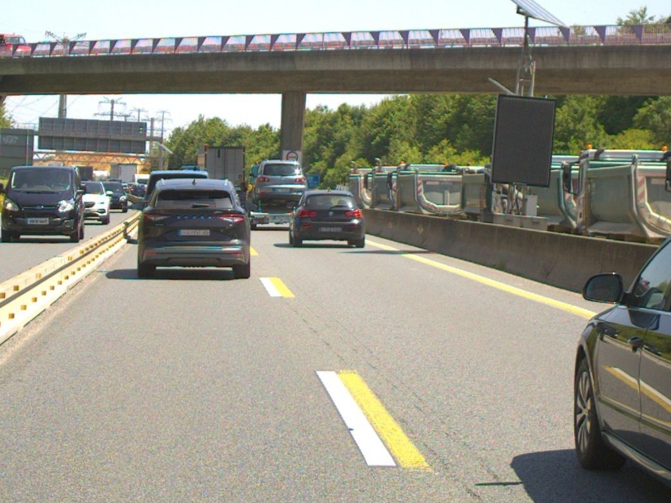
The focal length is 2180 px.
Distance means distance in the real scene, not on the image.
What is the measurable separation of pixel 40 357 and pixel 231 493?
8.34 metres

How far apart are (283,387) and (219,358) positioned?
100 inches

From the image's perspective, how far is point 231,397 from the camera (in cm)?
1545

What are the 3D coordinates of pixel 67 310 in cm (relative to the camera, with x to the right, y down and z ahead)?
(-313, 68, 2534)

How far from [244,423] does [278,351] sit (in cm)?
564

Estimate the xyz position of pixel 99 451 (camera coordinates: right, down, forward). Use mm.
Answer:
(-1330, 1120, 12256)

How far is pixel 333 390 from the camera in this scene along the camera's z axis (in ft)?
52.9

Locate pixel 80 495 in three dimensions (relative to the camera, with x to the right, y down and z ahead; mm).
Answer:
(-1236, 1173, 10531)

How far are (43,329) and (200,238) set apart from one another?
1216cm

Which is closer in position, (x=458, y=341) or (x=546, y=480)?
(x=546, y=480)

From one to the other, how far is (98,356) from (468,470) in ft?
25.0

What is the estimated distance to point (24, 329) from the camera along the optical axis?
66.4ft

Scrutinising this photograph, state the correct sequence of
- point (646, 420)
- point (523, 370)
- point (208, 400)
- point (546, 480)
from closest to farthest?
point (646, 420) < point (546, 480) < point (208, 400) < point (523, 370)

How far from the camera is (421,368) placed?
18279 millimetres

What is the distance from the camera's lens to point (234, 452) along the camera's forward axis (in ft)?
40.4

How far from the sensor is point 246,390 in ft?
52.5

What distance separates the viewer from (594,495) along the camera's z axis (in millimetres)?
10984

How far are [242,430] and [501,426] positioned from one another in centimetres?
172

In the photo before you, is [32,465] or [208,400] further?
[208,400]

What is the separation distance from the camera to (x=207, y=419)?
1406 centimetres

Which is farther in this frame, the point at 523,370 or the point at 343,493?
the point at 523,370

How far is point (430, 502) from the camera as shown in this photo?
1057 centimetres

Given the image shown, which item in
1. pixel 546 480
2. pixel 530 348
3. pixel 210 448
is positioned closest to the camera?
pixel 546 480
